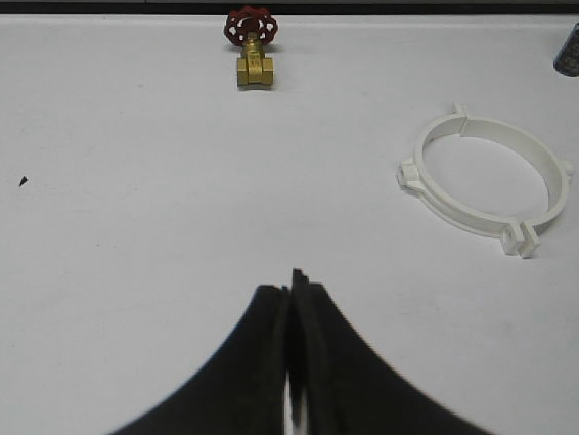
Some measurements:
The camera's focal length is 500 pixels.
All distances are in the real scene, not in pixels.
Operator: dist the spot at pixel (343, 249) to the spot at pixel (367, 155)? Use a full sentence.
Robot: Between the spot at pixel (343, 249) and the spot at pixel (367, 155), the distance is 0.102 m.
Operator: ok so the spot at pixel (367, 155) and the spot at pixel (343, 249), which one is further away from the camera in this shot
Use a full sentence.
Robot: From the camera's viewpoint, the farther of the spot at pixel (367, 155) and the spot at pixel (343, 249) is the spot at pixel (367, 155).
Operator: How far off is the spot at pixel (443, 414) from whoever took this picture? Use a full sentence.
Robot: Relative to the camera, the spot at pixel (443, 414) sits at a depth of 0.070 m.
